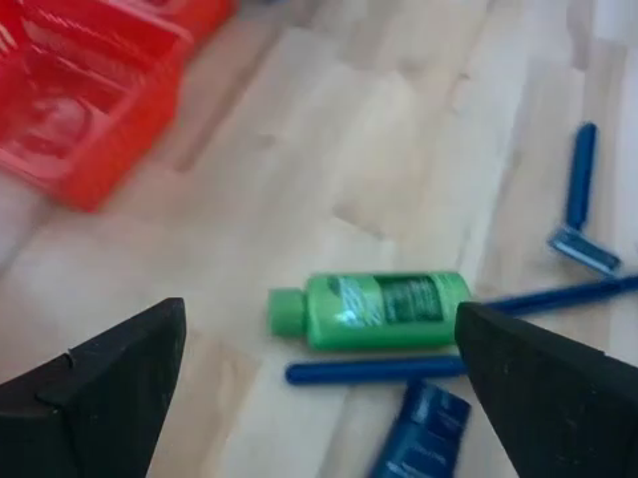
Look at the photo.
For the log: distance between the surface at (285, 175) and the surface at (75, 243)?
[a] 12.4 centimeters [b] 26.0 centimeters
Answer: a
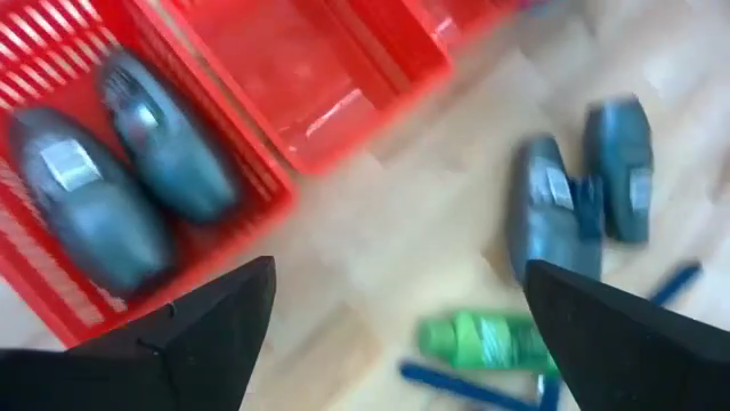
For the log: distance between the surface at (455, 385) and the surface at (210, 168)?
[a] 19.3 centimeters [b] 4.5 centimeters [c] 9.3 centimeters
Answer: a
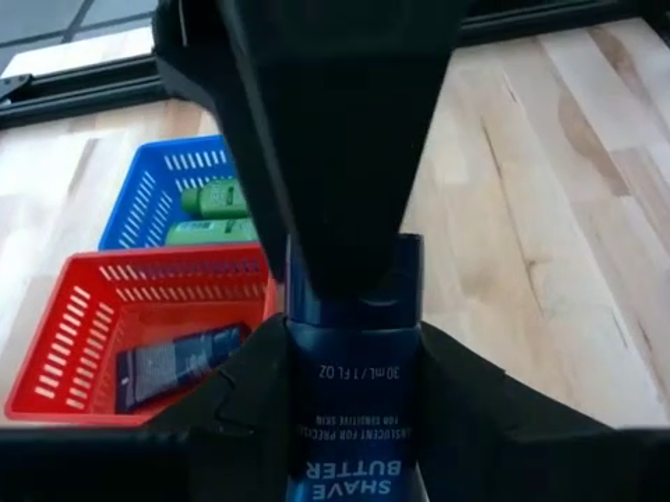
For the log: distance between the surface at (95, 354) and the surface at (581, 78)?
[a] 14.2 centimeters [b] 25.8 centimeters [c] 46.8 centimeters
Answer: c
